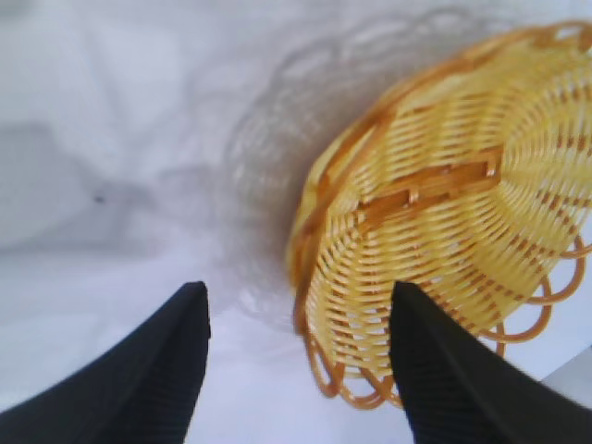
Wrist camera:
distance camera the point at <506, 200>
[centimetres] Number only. 22
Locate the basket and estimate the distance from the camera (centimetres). <463, 212>, 21 centimetres
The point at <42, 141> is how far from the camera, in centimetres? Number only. 13
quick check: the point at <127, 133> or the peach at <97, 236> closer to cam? Not in this picture
